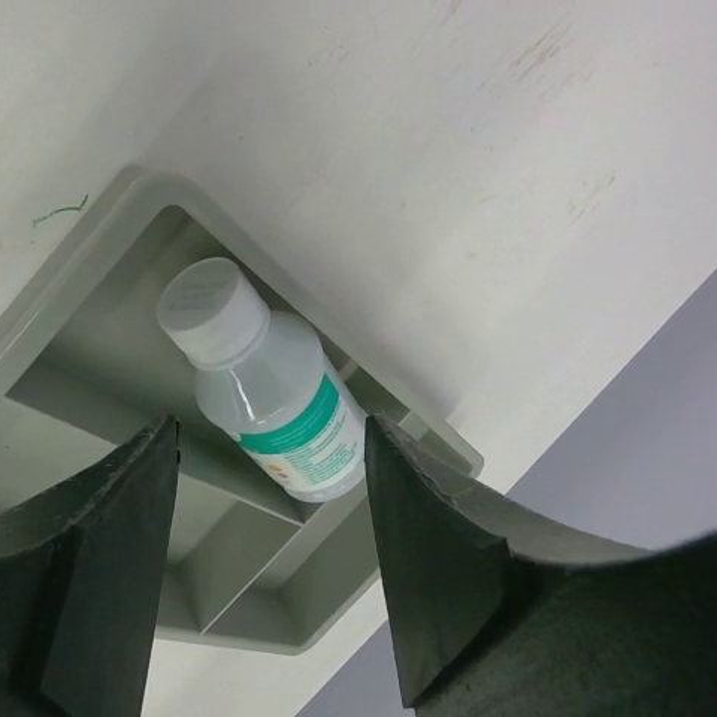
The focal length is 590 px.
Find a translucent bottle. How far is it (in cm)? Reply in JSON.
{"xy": [266, 405], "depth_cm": 18.1}
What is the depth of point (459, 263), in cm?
25.8
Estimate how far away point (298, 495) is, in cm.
22.0
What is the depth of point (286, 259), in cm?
21.0
